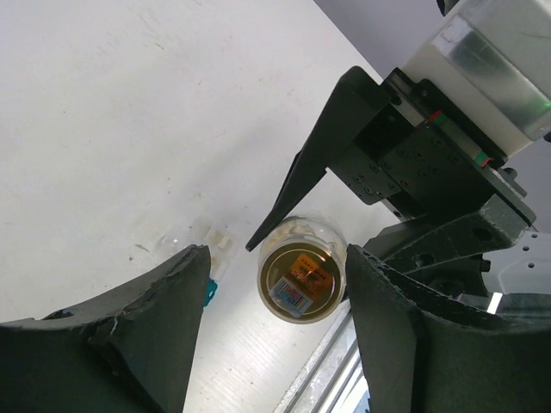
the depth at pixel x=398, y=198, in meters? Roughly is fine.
0.21 meters
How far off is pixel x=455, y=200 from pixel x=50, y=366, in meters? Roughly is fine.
0.16 meters
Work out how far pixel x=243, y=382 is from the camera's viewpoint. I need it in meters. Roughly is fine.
0.37 meters
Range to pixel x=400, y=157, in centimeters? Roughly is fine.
17 centimeters
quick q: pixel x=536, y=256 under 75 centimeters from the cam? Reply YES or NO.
YES
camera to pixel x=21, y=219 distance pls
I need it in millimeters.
327 millimeters
